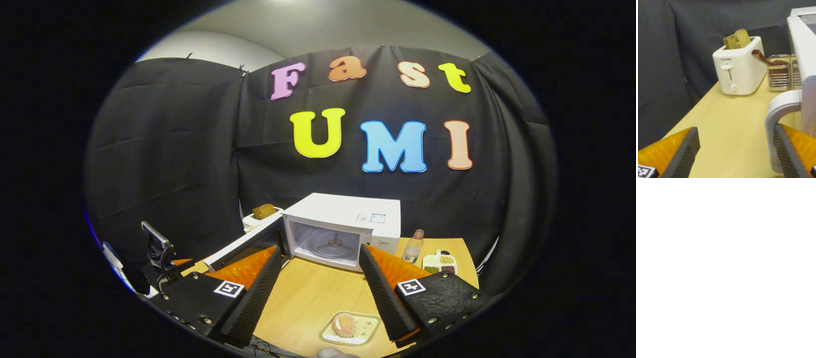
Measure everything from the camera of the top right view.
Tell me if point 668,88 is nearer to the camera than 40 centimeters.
nope
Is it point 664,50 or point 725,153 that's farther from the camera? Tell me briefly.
Looks like point 664,50.
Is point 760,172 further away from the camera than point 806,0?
nope
